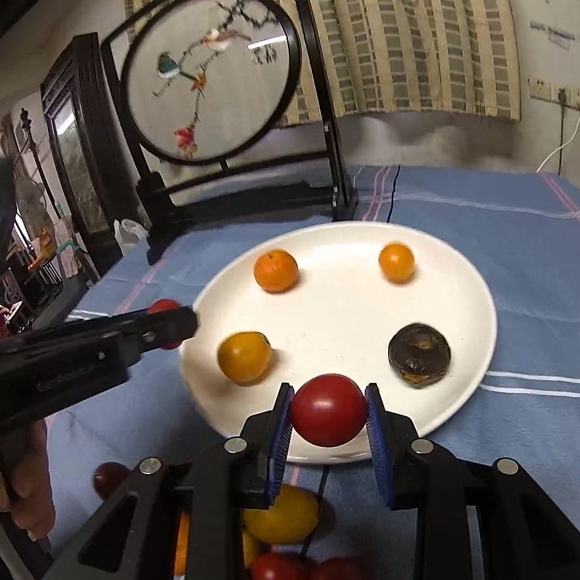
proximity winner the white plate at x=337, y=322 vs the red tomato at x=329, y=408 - The red tomato
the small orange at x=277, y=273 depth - 11 in
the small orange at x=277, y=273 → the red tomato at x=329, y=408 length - 8 in
